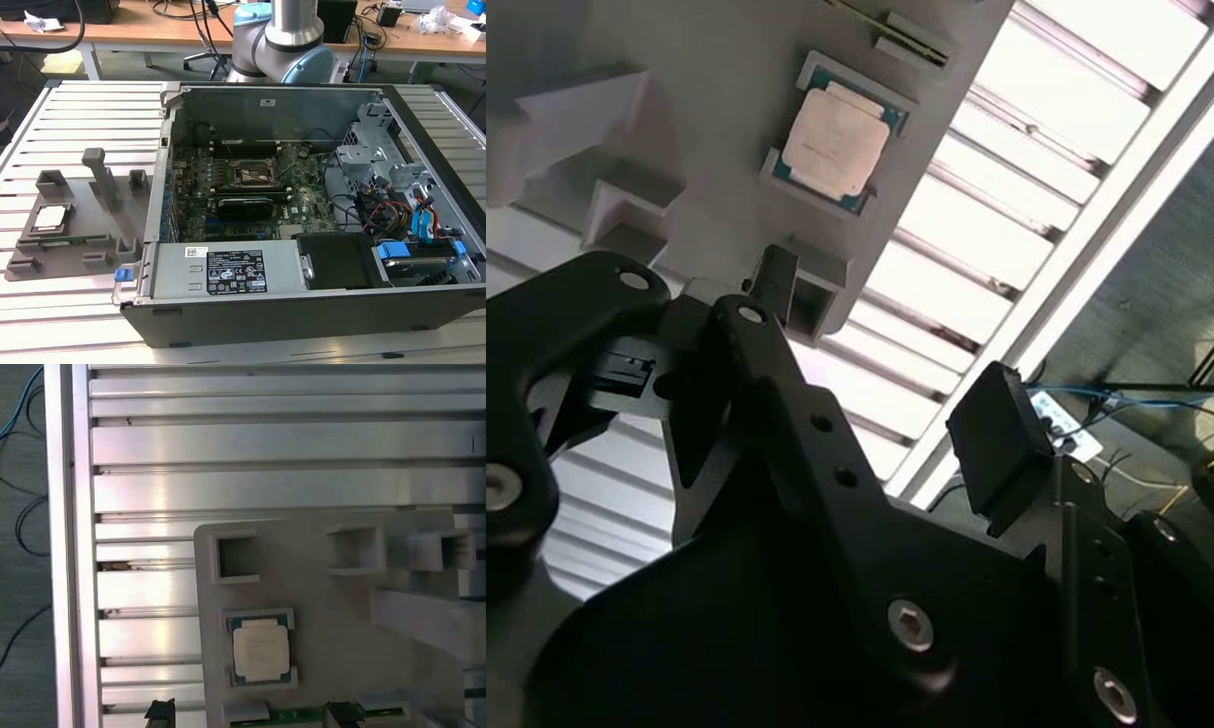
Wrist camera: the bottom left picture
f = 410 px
the narrow green memory stick at [294, 715] z distance from camera:
32.0 cm
pixel [181, 365] depth from viewpoint:
33.8 cm
closer to viewer pixel [468, 635] vs the cpu at [263, 652]:
pixel [468, 635]
the fixture at [329, 579] z distance from camera:
33.6 cm
camera-to-pixel [479, 474] distance:
35.4 cm
camera range gap pixel [12, 416] over pixel [272, 411]:
78.6 cm
dist pixel [272, 411] to the narrow green memory stick at [294, 715]:
24.9 cm
camera range to pixel [144, 476]:
33.4 cm
